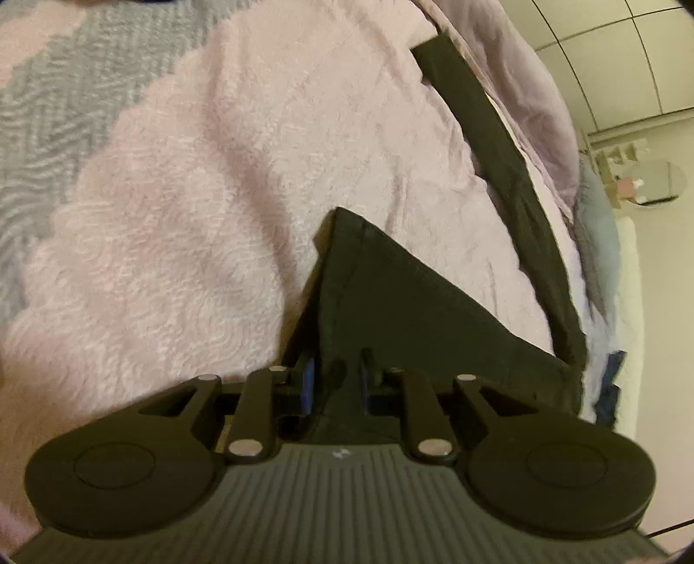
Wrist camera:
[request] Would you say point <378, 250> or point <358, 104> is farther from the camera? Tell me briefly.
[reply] My answer is point <358, 104>.
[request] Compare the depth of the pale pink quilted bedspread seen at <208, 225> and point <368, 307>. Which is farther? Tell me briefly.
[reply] Point <368, 307>.
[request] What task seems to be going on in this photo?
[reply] A gripper is handling a dark piece of cloth, perhaps to fold or straighten it.
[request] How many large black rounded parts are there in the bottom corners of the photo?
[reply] There are two large black rounded parts.
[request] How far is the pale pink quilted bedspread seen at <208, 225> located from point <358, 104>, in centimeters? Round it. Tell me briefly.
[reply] About 15 centimeters, straight-line.
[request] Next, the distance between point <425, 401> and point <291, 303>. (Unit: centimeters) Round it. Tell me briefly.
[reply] That's roughly 10 centimeters.
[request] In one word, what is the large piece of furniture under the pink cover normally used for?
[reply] Sleeping
